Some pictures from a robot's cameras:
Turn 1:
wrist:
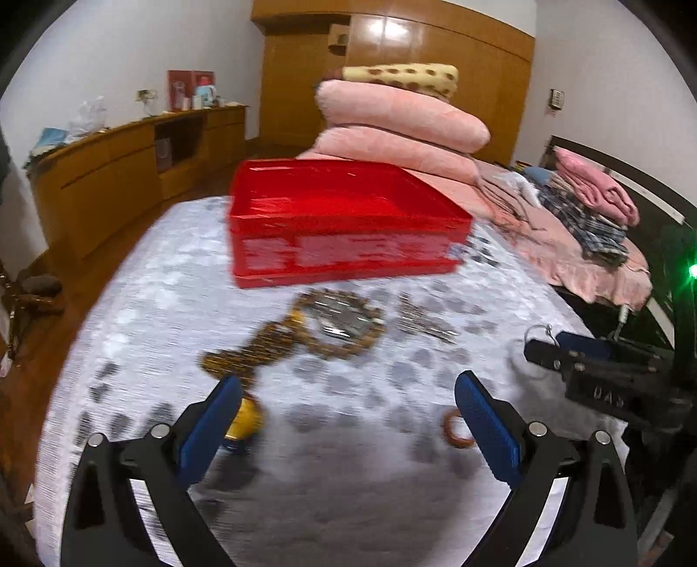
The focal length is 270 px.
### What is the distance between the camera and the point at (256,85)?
272.5 centimeters.

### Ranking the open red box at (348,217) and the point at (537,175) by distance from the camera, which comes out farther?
The point at (537,175).

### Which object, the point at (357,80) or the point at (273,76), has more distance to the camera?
The point at (273,76).

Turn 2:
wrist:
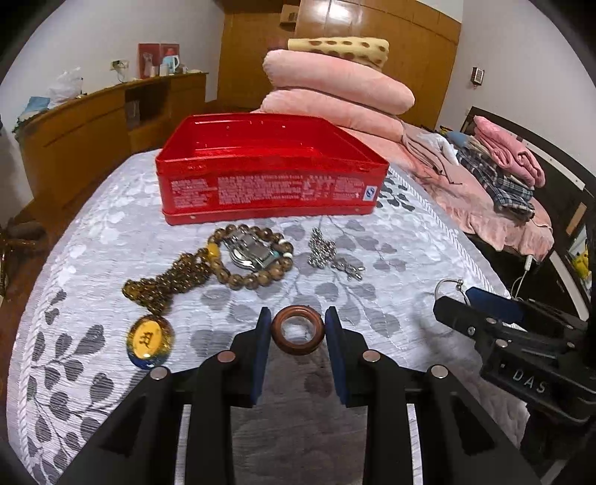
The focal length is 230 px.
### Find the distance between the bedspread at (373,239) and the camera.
23.5 centimeters.

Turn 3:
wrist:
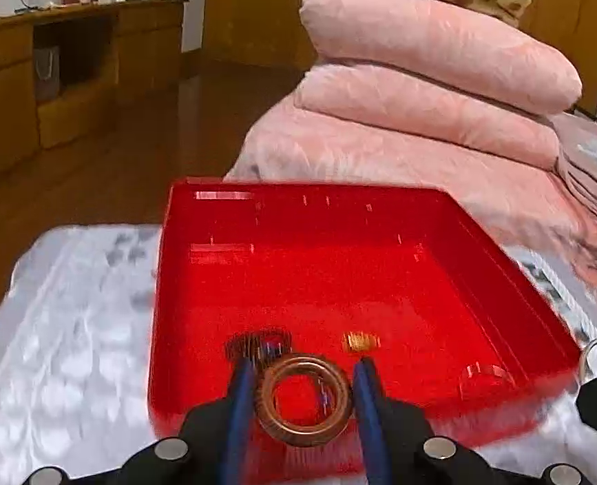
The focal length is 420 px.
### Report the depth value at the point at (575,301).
36.6 centimeters.

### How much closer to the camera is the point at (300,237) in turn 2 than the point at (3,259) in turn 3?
81.6 centimeters.

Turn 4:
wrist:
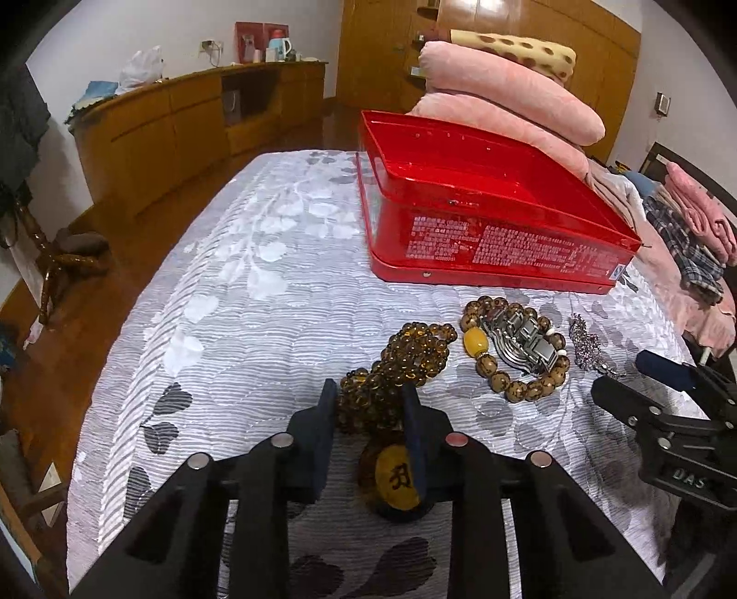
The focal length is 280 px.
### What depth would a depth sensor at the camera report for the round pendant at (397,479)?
9.6 centimeters.

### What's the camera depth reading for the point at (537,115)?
60.0 centimeters.

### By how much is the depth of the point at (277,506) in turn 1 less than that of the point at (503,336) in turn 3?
19.3 centimeters.

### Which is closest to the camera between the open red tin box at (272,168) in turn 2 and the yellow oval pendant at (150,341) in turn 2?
The yellow oval pendant.

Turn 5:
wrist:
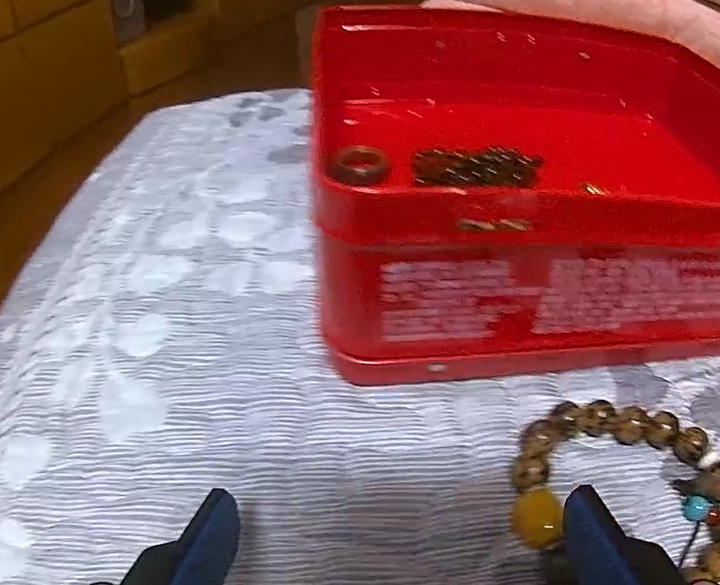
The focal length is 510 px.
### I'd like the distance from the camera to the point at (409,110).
30.7 centimeters.

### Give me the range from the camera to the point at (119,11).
142.1 centimeters.

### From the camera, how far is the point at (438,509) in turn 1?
10.7 centimeters.

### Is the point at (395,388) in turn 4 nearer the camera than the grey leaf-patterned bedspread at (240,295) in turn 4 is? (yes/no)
Yes.

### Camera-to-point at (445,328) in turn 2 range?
16.3 centimeters.

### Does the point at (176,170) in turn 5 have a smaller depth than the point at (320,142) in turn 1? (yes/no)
Yes.

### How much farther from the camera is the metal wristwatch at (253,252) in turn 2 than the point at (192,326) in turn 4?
3.8 centimeters.

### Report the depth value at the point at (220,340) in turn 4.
13.4 centimeters.

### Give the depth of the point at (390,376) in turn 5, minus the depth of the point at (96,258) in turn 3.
-18.7 centimeters.

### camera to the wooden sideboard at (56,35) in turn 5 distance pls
117.2 centimeters.

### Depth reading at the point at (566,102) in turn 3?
77.6 centimeters.

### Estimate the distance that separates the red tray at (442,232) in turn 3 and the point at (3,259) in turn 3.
120.7 centimeters.

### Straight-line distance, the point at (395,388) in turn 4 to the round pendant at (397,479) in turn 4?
3.8 centimeters.

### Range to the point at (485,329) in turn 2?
9.0 centimeters.

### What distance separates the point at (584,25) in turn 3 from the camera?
243.6 centimeters.

